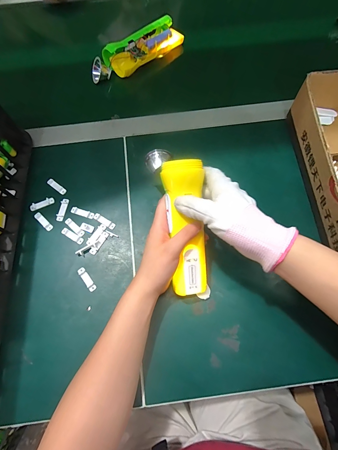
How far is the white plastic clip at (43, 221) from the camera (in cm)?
36.8
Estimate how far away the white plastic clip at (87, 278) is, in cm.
33.7
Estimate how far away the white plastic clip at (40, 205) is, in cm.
37.8
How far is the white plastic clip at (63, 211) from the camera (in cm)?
37.4
